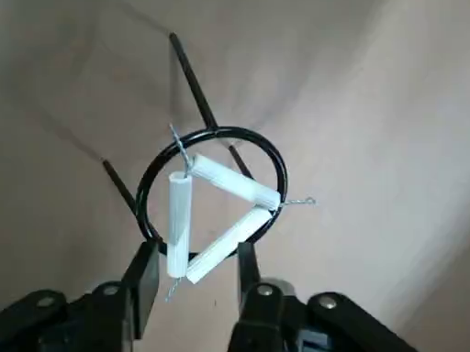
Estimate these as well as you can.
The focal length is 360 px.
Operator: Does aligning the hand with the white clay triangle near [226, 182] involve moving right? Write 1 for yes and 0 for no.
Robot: 1
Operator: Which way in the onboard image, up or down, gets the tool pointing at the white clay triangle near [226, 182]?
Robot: That's a move up.
